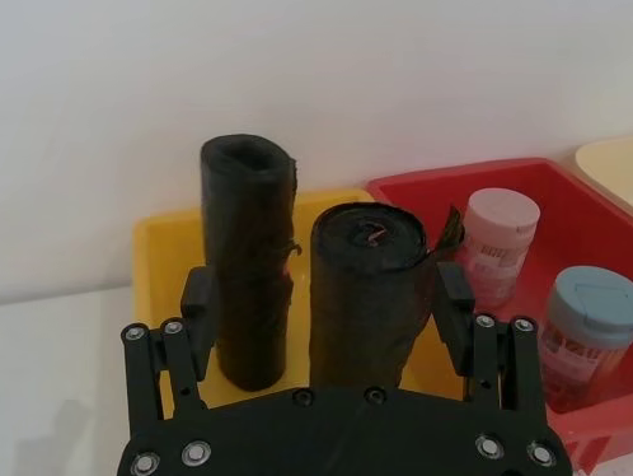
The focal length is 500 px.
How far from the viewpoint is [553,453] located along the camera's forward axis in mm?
107

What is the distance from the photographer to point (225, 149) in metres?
0.27

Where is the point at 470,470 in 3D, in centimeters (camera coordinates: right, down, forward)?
(3.2, 4.8, 10.2)

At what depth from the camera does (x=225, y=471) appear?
10.2cm

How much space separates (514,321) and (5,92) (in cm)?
32.0

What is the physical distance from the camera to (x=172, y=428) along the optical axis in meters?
0.11

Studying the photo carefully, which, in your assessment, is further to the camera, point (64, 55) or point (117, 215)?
point (117, 215)

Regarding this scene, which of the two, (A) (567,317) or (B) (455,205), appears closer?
(A) (567,317)

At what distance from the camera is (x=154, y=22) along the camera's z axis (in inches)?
12.21

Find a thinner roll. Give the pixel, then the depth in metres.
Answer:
(243, 276), 0.264 metres

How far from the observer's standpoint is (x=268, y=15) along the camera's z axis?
32.8 centimetres

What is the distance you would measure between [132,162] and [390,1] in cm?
21.6

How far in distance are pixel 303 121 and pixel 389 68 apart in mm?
76

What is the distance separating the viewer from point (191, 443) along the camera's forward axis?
108 mm

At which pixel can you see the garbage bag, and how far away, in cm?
(366, 301), 19.4 cm

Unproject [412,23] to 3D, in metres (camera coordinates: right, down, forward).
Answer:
(0.069, -0.155, 0.361)

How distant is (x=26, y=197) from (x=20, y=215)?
16 millimetres

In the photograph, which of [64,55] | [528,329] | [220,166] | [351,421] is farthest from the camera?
[64,55]

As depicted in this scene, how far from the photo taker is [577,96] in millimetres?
456
